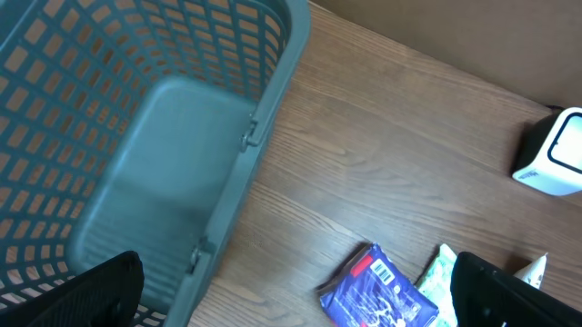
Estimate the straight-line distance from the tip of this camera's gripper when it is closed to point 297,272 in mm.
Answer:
412

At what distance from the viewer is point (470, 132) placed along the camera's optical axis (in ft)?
1.775

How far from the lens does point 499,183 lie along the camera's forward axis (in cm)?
51.9

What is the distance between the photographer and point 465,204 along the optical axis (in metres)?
0.510

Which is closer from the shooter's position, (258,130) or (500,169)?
(258,130)

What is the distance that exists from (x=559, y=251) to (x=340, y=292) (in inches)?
15.31

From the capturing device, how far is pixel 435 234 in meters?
0.498

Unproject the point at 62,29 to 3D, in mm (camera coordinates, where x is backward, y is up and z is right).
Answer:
(-326, 152, -257)

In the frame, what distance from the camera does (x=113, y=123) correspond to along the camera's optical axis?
1.517 feet

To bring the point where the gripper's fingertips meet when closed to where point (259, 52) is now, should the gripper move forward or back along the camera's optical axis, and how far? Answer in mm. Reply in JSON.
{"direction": "forward", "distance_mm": 274}

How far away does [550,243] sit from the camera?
495 millimetres

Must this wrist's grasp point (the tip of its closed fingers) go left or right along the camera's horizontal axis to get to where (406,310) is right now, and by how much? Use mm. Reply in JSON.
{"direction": "right", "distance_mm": 157}

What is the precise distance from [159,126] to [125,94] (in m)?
0.072

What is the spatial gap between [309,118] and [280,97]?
30.1 centimetres

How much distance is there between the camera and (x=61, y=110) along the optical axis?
37.2 cm

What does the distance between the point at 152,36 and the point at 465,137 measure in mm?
550

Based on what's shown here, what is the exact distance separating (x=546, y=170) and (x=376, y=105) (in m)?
0.288

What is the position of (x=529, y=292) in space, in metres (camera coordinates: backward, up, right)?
(-0.064, -0.028, 0.052)

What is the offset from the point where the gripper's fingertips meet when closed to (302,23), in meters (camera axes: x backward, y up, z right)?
(-0.168, 0.161, 0.010)

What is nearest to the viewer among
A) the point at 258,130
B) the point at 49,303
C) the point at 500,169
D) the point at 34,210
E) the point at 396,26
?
the point at 49,303

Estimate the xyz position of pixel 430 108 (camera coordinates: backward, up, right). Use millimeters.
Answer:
(-552, 107, 259)

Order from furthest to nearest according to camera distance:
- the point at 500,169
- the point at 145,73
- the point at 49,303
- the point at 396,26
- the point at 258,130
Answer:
the point at 396,26 → the point at 500,169 → the point at 145,73 → the point at 258,130 → the point at 49,303

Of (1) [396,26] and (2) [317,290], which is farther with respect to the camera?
(1) [396,26]

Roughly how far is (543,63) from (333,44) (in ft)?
1.172

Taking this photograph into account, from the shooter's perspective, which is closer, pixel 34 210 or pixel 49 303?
pixel 49 303

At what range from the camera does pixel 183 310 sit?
209mm

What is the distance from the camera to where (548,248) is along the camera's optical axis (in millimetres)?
494
